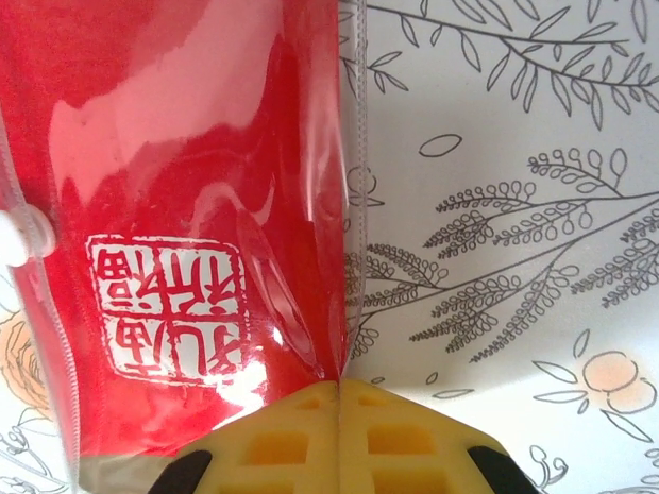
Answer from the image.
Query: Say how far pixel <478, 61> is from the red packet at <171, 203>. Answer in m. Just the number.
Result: 0.067
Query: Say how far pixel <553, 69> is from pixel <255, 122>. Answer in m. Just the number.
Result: 0.055
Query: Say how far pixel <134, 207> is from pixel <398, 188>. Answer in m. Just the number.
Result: 0.057
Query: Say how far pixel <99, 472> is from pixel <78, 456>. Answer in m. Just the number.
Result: 0.008
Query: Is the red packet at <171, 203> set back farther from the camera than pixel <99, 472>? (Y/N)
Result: N
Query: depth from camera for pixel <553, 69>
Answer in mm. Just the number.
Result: 72
